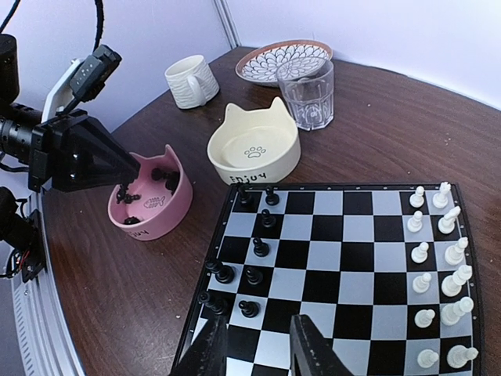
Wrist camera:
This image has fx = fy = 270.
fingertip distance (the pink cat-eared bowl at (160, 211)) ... 10 inches
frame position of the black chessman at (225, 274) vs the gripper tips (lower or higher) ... Higher
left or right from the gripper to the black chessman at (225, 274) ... Left
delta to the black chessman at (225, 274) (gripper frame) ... Left by 1 inch; down by 4 inches; forward by 5 inches
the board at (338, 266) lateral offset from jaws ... Right by 3 inches
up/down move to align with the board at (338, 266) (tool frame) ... Down by 3 inches
